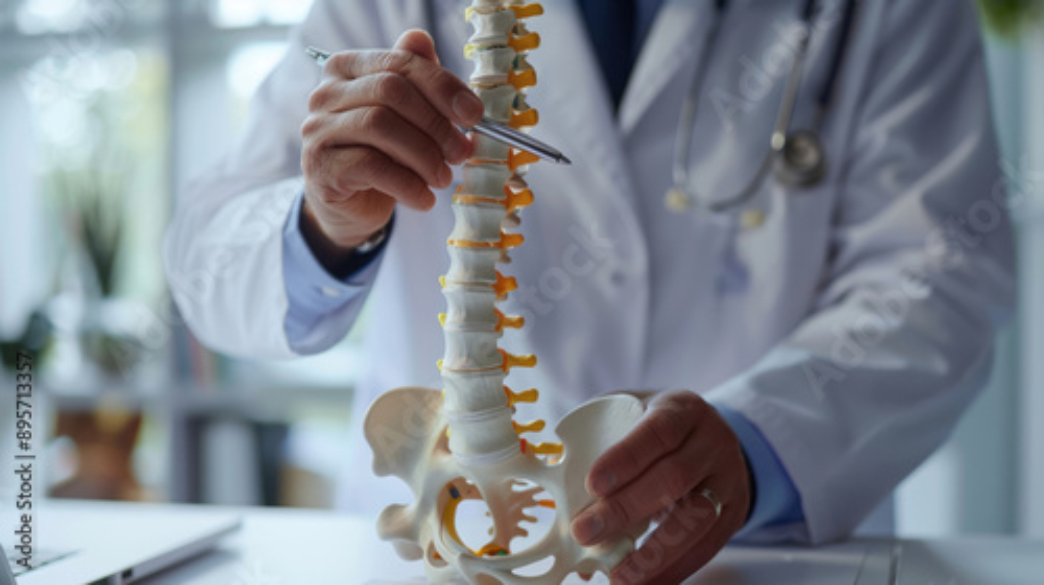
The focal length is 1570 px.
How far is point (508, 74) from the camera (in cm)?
77.6
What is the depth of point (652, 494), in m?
0.778
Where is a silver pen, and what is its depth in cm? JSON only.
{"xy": [489, 128], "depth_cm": 75.4}
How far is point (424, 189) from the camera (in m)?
0.777
